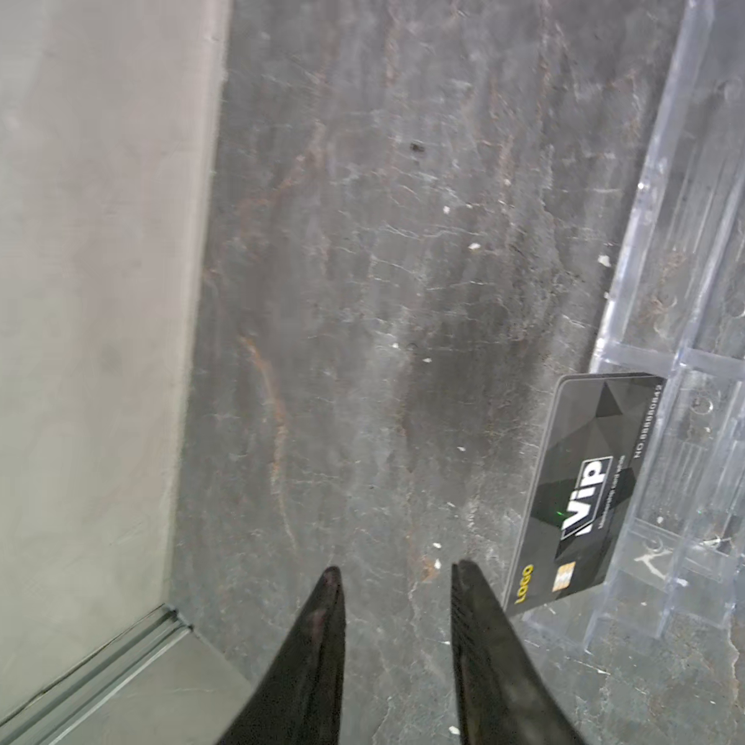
Camera view: the dark grey credit card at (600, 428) left or right of the gripper? Reply in plain English.
The answer is right.
From the tips of the fingers, how far forward along the approach axis is the dark grey credit card in centimeters? Reply in plain English.
About 5.1 centimeters, forward only.
how far up or down should you move the gripper, in its own frame, to line up on the dark grey credit card in centimeters? Reply in plain English.
Go 0.5 centimeters up.
